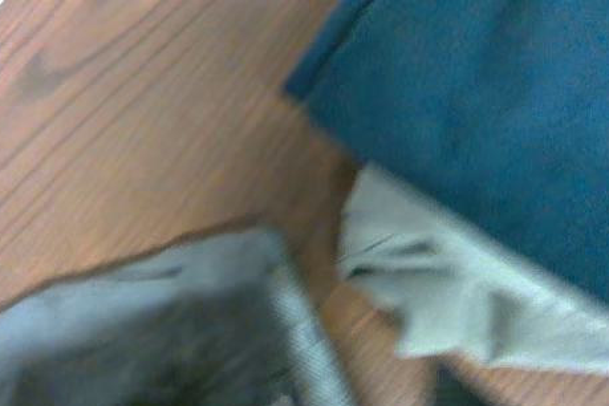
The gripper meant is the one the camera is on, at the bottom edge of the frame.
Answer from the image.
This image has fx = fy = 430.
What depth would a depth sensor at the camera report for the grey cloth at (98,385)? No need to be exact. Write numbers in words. Twenty-three centimetres.
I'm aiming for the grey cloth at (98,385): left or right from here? Left.
